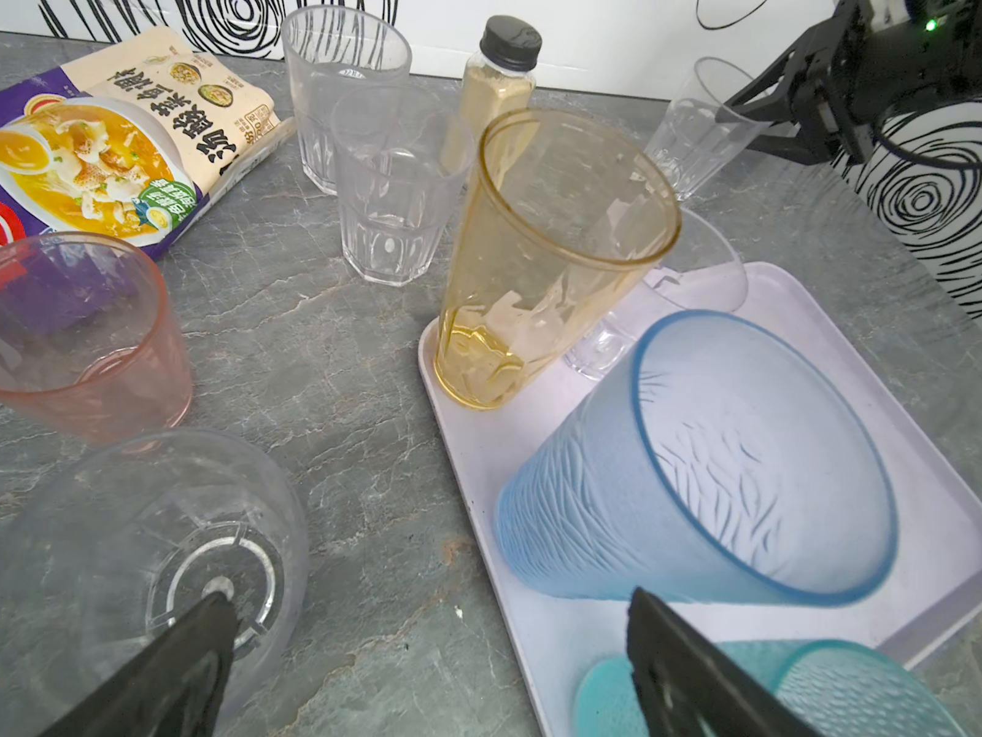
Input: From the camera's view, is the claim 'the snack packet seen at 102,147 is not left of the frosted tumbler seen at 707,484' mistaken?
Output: yes
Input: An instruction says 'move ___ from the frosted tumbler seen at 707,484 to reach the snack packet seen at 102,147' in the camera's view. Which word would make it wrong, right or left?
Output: right
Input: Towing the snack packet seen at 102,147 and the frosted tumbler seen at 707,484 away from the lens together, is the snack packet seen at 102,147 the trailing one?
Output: no
